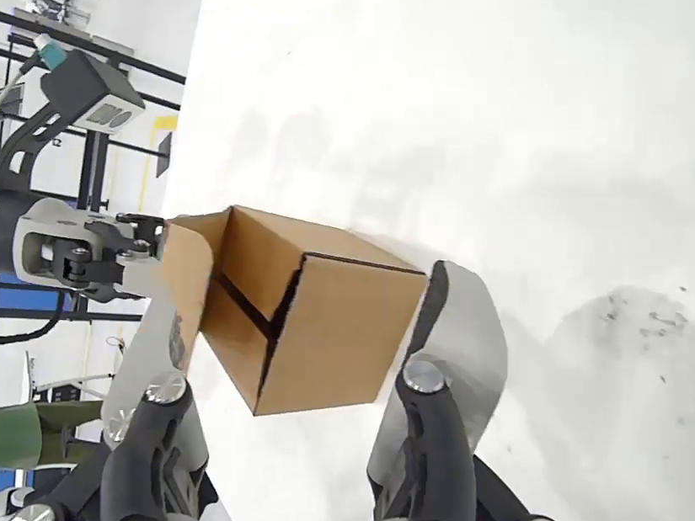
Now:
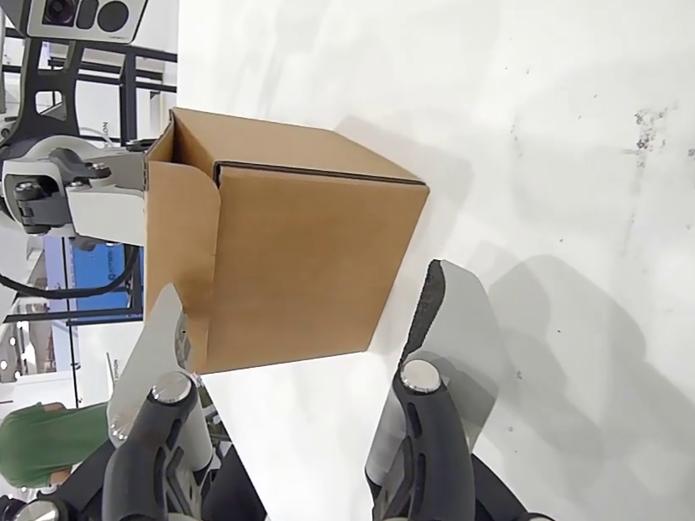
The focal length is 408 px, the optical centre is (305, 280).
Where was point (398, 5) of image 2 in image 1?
[430, 147]
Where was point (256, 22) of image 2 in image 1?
[284, 96]
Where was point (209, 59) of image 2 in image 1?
[221, 104]
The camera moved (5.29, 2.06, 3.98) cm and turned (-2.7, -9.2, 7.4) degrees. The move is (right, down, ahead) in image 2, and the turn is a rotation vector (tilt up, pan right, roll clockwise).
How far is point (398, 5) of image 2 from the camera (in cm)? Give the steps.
Match in image 1: (430, 147)
Lens distortion: too large to triangulate
Estimated depth: about 16.1 cm
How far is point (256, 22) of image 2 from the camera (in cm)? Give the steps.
Match in image 1: (284, 96)
Lens distortion: too large to triangulate
Estimated depth: about 30.4 cm
